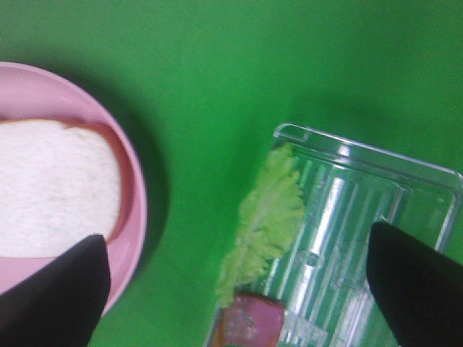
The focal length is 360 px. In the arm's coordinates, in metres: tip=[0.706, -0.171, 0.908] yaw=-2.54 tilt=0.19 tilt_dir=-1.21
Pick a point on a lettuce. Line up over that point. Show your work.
Lettuce: pixel (270, 212)
Going straight down, the gripper lands at: (216, 163)
Error right in the picture ≈ 0.041 m
Error up in the picture ≈ -0.036 m
Picture right, in the arm's axes = (cos(yaw), sin(yaw)) = (cos(-2.54), sin(-2.54)) = (-0.824, -0.566)
Picture up, in the arm's axes = (-sin(yaw), cos(yaw)) = (0.566, -0.824)
Move = error right × picture right + error up × picture up = 0.041 × (-0.824, -0.566) + (-0.036) × (0.566, -0.824) = (-0.054, 0.006) m
Target = tip + move = (0.706, -0.171) + (-0.054, 0.006) = (0.652, -0.165) m
Length of the move = √((-0.054)² + 0.006²) = 0.054 m
Lined up already (within 0.02 m)? 0.054 ≥ 0.02, so no
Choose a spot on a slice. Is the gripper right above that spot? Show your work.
Slice: pixel (65, 171)
Going straight down, the gripper lands at: (216, 163)
Error right in the picture ≈ -0.105 m
Error up in the picture ≈ -0.002 m
Picture right, in the arm's axes = (cos(yaw), sin(yaw)) = (cos(-2.54), sin(-2.54)) = (-0.824, -0.566)
Picture up, in the arm's axes = (-sin(yaw), cos(yaw)) = (0.566, -0.824)
Move = error right × picture right + error up × picture up = -0.105 × (-0.824, -0.566) + (-0.002) × (0.566, -0.824) = (0.085, 0.061) m
Target = tip + move = (0.706, -0.171) + (0.085, 0.061) = (0.791, -0.110) m
Length of the move = √(0.085² + 0.061²) = 0.105 m
Lined up (within 0.02 m)? 0.105 ≥ 0.02, so no
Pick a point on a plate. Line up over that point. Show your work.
Plate: pixel (32, 92)
Going straight down, the gripper lands at: (216, 163)
Error right in the picture ≈ -0.133 m
Error up in the picture ≈ 0.054 m
Picture right, in the arm's axes = (cos(yaw), sin(yaw)) = (cos(-2.54), sin(-2.54)) = (-0.824, -0.566)
Picture up, in the arm's axes = (-sin(yaw), cos(yaw)) = (0.566, -0.824)
Move = error right × picture right + error up × picture up = -0.133 × (-0.824, -0.566) + 0.054 × (0.566, -0.824) = (0.140, 0.031) m
Target = tip + move = (0.706, -0.171) + (0.140, 0.031) = (0.846, -0.140) m
Length of the move = √(0.140² + 0.031²) = 0.143 m
Lined up already (within 0.02 m)? 0.143 ≥ 0.02, so no
